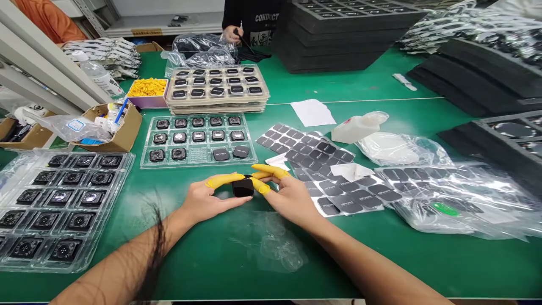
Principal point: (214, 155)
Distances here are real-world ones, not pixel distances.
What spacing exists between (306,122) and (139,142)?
20.15 inches

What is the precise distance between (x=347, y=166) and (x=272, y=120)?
252 millimetres

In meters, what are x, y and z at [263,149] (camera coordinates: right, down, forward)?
(0.134, -0.021, 0.371)

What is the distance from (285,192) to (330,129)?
34.5 cm

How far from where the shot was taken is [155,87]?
1.404 feet

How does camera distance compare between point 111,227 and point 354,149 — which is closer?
point 111,227

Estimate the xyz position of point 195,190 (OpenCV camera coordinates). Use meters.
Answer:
(-0.032, 0.079, 0.227)

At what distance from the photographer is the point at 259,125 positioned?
419 millimetres

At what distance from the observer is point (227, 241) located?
10.29 inches

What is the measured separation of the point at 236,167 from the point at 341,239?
0.23m

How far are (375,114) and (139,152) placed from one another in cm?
57.2

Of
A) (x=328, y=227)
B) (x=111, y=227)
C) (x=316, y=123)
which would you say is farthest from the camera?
(x=316, y=123)

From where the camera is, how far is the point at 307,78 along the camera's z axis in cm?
55.1

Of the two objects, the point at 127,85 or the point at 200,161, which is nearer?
the point at 200,161

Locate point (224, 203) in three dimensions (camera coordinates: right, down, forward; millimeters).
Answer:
(18, 112, 236)

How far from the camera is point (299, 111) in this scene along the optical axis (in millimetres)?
441

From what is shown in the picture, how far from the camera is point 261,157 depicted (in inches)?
14.07

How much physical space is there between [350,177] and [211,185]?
0.34 m

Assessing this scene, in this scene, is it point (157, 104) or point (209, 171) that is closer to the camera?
point (209, 171)

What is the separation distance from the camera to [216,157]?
35.3cm

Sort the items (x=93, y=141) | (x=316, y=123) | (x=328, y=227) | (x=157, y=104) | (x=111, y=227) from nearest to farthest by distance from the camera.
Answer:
(x=328, y=227), (x=111, y=227), (x=93, y=141), (x=316, y=123), (x=157, y=104)

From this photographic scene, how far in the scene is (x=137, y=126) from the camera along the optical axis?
0.42 m

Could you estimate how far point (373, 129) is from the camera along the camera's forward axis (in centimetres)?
31.3
